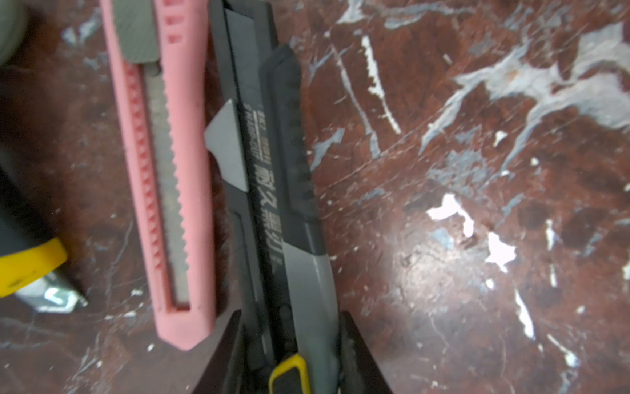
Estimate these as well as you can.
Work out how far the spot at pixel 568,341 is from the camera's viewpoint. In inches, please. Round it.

~4 in

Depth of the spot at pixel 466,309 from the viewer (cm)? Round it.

~10 cm

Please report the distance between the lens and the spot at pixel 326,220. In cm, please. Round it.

~9 cm

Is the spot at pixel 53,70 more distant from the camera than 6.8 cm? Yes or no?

yes

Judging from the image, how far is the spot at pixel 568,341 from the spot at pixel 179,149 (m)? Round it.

~0.15 m

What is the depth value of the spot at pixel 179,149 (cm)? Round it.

~8 cm

